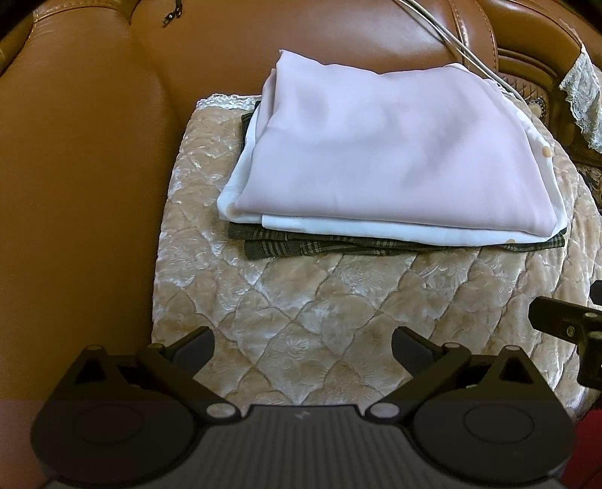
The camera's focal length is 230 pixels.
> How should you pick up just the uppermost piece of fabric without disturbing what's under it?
Pinch only the top layer gently near an edge and lift it slowly, checking that the layers below stay put.
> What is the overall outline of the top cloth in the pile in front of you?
It is roughly a four-sided shape that is wider at the bottom than at the top.
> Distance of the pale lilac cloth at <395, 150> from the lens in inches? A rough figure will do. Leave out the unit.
6
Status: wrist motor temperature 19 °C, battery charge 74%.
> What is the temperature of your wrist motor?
19 °C
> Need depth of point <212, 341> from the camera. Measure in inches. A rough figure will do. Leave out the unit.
5
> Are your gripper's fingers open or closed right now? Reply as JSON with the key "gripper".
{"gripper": "open"}
